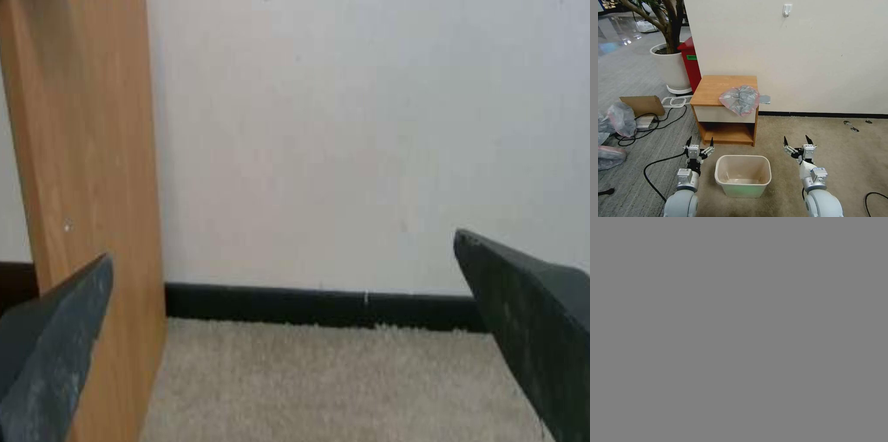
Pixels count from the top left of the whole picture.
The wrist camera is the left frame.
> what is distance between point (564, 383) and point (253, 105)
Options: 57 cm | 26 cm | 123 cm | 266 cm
57 cm
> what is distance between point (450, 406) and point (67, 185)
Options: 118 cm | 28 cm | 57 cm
57 cm
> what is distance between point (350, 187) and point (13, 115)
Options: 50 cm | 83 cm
50 cm
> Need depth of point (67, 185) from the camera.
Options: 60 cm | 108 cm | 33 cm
33 cm
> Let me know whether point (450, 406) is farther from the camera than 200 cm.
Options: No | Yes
No
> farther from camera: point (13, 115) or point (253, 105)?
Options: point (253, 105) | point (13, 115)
point (253, 105)
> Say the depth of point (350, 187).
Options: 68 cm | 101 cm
68 cm
